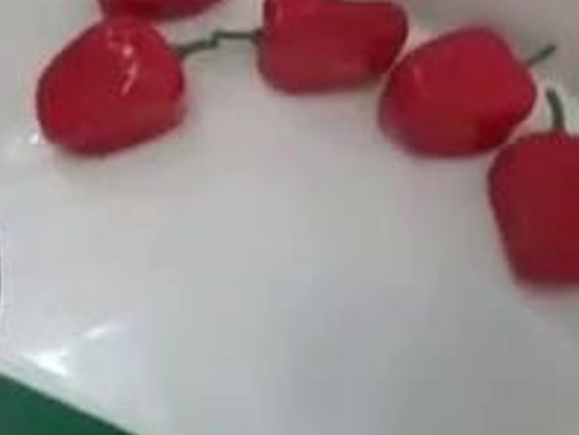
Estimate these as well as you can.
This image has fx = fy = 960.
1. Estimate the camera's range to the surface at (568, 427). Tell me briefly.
The surface at (568, 427) is at a depth of 9.4 inches.
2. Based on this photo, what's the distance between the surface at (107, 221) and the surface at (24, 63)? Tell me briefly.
The distance separating the surface at (107, 221) and the surface at (24, 63) is roughly 2.0 inches.
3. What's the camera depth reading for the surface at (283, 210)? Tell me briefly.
The surface at (283, 210) sits 9.6 inches from the camera.
